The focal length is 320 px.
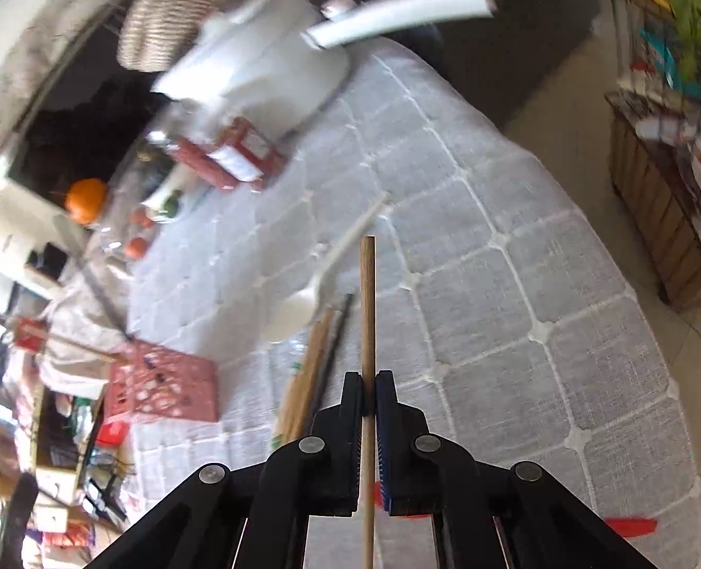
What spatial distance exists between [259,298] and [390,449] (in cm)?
26.0

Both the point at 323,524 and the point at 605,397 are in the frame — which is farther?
the point at 323,524

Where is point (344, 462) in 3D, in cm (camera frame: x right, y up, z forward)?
(-0.2, -4.3, 7.0)

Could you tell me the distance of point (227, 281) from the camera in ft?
1.140

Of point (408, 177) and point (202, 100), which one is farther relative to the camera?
point (202, 100)

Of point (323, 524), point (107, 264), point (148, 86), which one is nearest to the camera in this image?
point (323, 524)

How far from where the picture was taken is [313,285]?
0.879ft

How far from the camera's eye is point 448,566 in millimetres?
38

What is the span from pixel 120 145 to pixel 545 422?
0.721m

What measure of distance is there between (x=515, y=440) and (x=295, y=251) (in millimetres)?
244

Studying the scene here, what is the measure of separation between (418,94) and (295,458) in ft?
1.142

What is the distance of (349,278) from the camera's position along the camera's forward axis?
10.36 inches

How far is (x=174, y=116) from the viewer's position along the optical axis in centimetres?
30.6

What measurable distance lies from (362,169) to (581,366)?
0.251 meters

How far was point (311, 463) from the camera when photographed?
68mm

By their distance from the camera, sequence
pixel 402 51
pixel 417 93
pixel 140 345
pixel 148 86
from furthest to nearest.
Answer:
pixel 148 86
pixel 402 51
pixel 417 93
pixel 140 345

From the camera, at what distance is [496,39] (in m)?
0.416

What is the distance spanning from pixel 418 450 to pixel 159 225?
60.1 centimetres

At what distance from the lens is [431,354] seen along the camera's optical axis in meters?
0.204

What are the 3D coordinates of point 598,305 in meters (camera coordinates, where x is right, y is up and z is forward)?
(0.150, -0.011, 0.155)

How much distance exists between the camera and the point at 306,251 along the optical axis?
0.983 ft

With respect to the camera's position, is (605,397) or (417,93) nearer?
(605,397)

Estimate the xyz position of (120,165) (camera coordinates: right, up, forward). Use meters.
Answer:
(-0.449, 0.235, 0.481)
